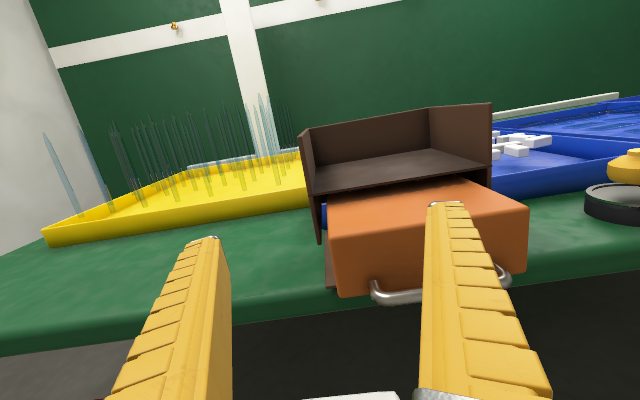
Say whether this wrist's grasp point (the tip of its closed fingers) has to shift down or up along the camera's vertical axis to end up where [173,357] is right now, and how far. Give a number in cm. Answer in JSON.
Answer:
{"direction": "down", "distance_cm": 1.9}

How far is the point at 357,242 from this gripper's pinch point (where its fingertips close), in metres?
0.089

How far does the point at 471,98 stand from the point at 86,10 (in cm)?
293.7

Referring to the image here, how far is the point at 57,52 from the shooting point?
205.8 centimetres

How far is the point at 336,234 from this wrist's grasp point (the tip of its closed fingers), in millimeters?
85

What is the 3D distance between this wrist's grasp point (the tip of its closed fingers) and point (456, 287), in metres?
0.093

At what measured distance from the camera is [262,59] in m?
2.069

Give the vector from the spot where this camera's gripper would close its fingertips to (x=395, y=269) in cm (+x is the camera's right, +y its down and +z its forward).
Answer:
(6.8, 4.1, 9.0)

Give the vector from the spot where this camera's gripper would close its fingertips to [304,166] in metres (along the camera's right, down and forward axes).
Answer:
(-0.021, -0.063, 0.155)

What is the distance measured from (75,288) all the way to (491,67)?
8.626 feet

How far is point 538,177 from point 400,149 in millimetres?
285

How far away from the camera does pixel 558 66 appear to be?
2073 mm

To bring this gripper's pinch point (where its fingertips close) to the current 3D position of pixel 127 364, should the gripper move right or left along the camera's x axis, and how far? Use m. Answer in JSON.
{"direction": "left", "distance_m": 0.055}

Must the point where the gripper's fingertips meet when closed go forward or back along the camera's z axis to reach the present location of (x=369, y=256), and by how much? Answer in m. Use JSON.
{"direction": "forward", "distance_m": 0.086}

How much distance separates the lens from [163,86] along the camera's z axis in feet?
6.987

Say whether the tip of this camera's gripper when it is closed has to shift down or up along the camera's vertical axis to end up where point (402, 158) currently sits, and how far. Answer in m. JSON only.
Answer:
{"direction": "up", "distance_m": 0.091}

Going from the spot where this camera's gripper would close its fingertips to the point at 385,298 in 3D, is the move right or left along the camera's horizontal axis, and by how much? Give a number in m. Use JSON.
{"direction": "right", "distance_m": 0.053}

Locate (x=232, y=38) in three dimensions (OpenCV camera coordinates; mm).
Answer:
(-535, -988, 1674)

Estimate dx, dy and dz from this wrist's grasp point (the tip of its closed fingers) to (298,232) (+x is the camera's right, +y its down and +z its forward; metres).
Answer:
(-0.048, 0.045, 0.418)

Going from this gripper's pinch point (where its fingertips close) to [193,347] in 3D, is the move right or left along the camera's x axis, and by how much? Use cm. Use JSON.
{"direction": "left", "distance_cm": 3.9}
